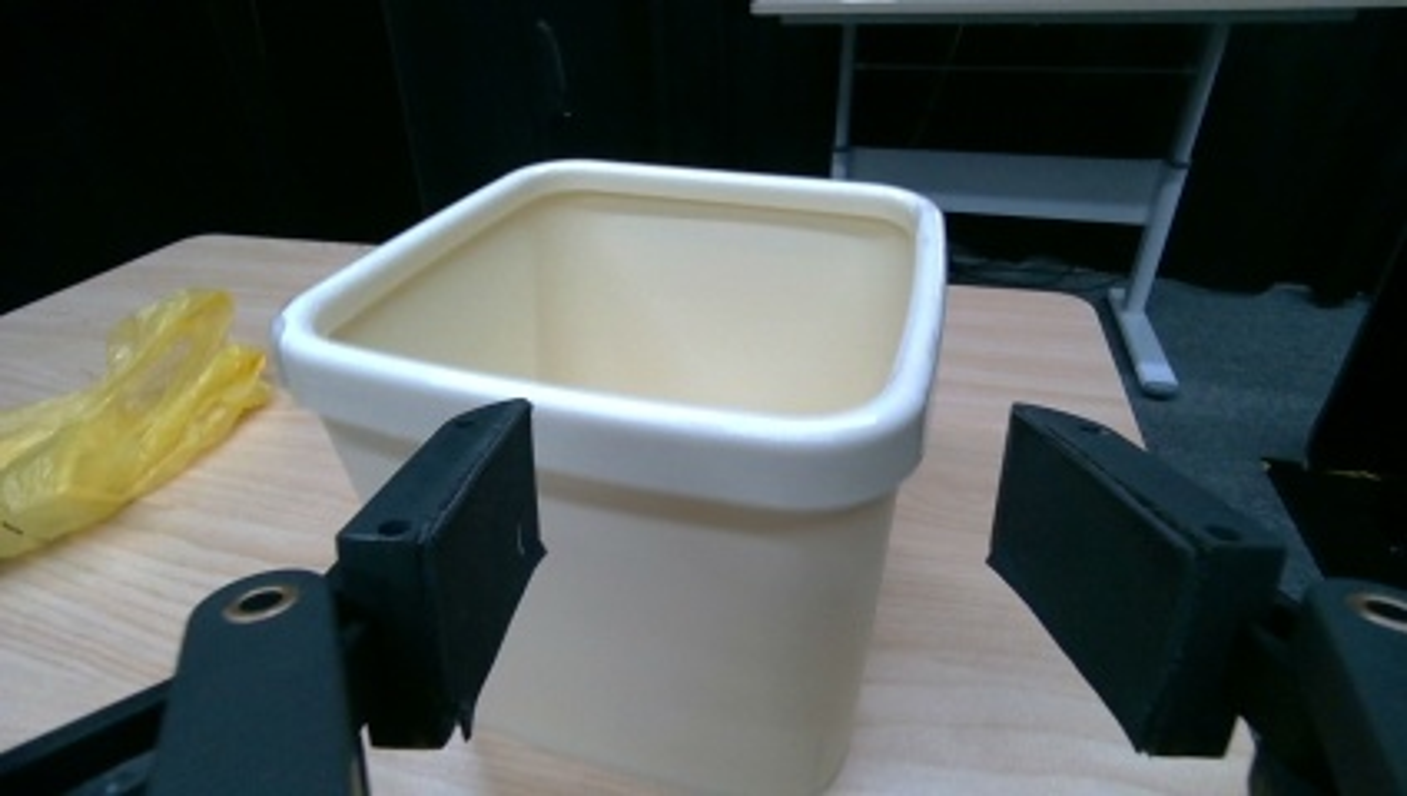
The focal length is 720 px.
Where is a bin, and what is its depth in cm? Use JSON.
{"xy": [665, 499], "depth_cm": 16.1}
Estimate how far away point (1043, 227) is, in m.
2.034
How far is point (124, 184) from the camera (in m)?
1.243
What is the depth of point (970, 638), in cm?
26.9
